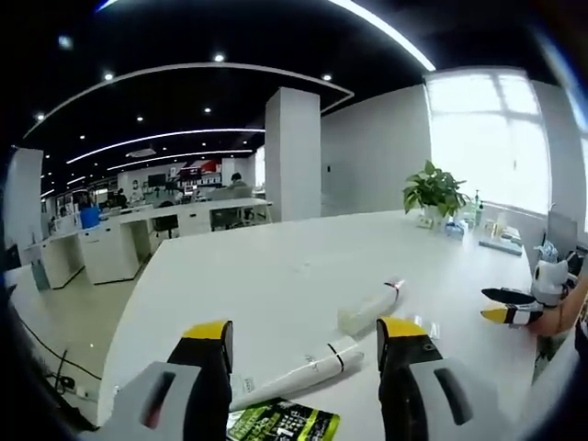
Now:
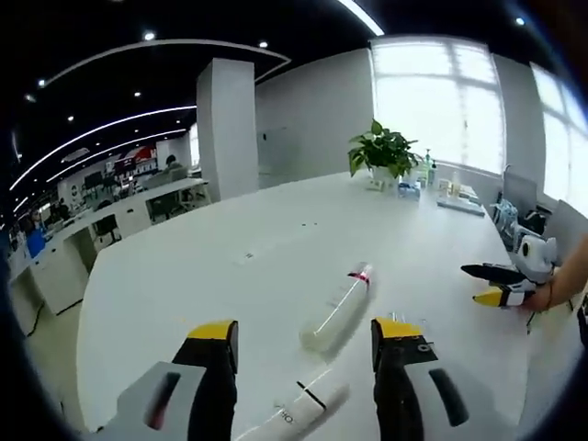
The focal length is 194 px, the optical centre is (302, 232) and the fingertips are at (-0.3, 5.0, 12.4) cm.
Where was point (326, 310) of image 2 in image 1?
[362, 303]
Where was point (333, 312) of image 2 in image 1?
[367, 305]
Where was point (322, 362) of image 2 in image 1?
[351, 339]
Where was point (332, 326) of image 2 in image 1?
[365, 316]
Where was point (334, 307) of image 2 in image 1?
[370, 302]
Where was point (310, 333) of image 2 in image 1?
[348, 316]
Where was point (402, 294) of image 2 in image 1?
[425, 306]
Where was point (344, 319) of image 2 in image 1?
[374, 314]
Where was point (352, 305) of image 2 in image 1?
[382, 306]
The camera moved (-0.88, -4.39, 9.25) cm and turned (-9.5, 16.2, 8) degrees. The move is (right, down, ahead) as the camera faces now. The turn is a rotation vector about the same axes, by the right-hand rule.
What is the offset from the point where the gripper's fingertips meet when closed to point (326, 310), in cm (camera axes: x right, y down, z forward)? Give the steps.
Match in image 1: (362, 303)
Lens distortion: small
Without the rotation = (362, 303) rotated by (9.5, -16.2, -8) degrees = (310, 261)
Shift in y = 261 - 310 = -49 px
Pixels from centre = 261 - 232 = 29 px
Depth = (focal length * move down - pixels from centre * move ahead) / shift = (194 * (-4.39) - 29 * 9.25) / (-49) = (-851.66 - 268.25) / (-49) = -1119.91 / (-49) = 22.9 cm
Right of the camera ~ 3.0 cm
Down from the camera ~ 9.8 cm
From the fingertips = (right, down, depth) - fingertips = (3.0, 9.8, 22.9) - (-0.3, 5.0, 12.4) = (3.3, 4.8, 10.5) cm
If I closed now, would that point be between the fingertips? no
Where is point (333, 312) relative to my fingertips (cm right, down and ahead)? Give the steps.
Match in image 1: (367, 305)
Lens distortion: small
Without the rotation = (367, 305) rotated by (9.5, -16.2, -8) degrees = (315, 262)
Shift in y = 262 - 312 = -50 px
Pixels from centre = 262 - 232 = 30 px
Depth = (focal length * move down - pixels from centre * move ahead) / shift = (194 * (-4.39) - 30 * 9.25) / (-50) = (-851.66 - 277.5) / (-50) = -1129.16 / (-50) = 22.6 cm
Right of the camera ~ 3.8 cm
Down from the camera ~ 10.0 cm
From the fingertips = (right, down, depth) - fingertips = (3.8, 10.0, 22.6) - (-0.3, 5.0, 12.4) = (4.1, 5.0, 10.2) cm
If I closed now, would that point be between the fingertips? no
